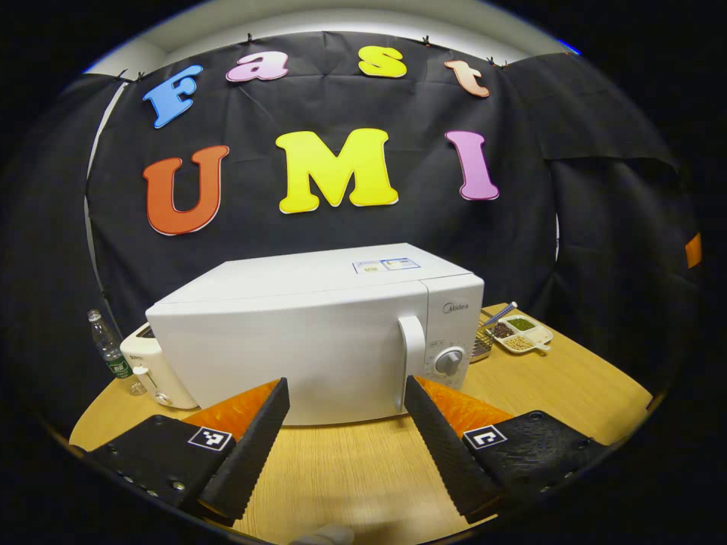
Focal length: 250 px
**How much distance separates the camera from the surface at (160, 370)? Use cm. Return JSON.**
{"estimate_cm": 24.3}

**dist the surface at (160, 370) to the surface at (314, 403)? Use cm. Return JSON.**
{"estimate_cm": 25.1}

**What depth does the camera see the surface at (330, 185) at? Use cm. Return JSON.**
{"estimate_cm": 64.8}

